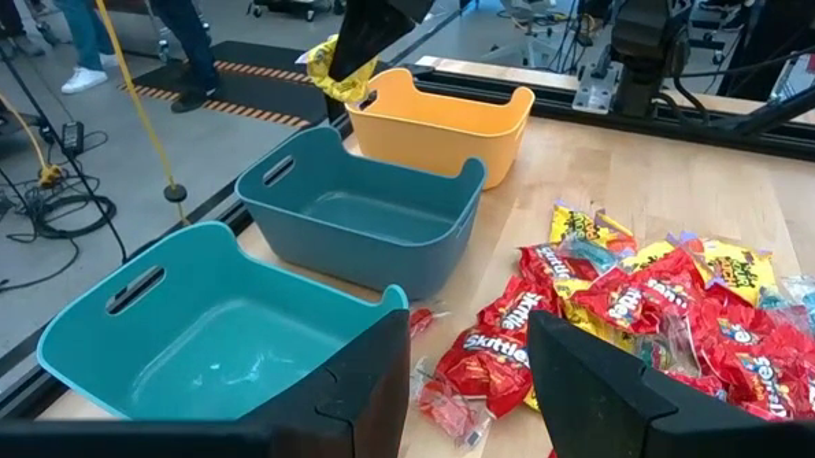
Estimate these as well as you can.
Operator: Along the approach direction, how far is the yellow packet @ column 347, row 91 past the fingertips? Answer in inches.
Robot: 10.4
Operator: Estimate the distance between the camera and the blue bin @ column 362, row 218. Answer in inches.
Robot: 18.6
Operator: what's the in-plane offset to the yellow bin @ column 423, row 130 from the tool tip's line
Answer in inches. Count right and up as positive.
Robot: -1.0, 0.6
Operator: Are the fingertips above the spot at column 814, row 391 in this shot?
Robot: yes
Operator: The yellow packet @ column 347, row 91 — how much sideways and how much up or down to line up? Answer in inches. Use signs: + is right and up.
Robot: -3.2, 2.2
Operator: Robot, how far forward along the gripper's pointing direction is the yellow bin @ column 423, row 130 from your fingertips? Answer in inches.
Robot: 15.4
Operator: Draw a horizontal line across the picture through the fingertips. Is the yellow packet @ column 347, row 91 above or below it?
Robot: above
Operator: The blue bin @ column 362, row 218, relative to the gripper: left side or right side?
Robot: left
